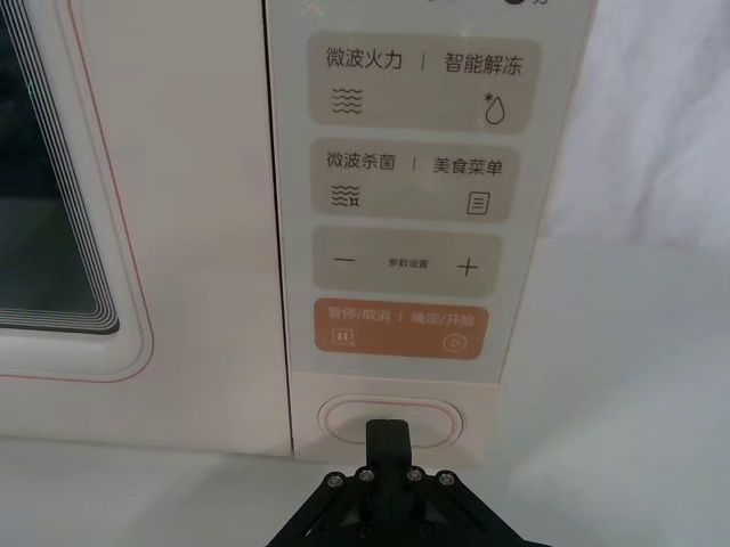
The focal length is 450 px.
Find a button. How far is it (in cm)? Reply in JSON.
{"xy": [356, 259], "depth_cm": 14.2}
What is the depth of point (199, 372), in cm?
17.2
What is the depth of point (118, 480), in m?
0.20
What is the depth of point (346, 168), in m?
0.13
